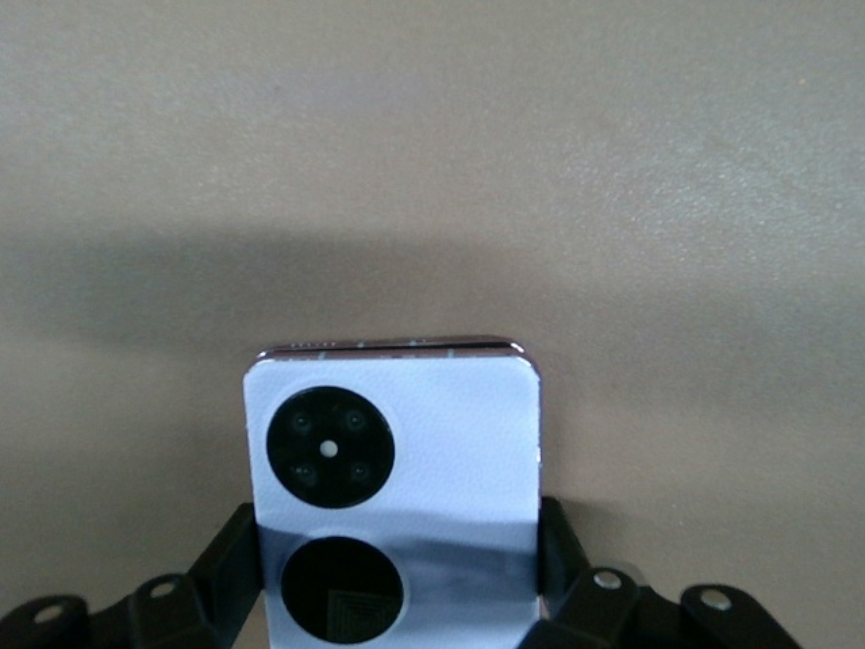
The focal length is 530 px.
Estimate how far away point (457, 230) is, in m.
0.133
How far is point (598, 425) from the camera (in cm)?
13.9
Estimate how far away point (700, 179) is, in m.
0.127
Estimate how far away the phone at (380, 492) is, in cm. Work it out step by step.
Real span ≈ 7.2 cm
Edge pixels: (253, 492), (538, 492)
Apparent span = 538 - 253 = 285 px
Distance from the camera = focal length × real span / apparent span = 530 × 7.2 / 285 = 13.4 cm
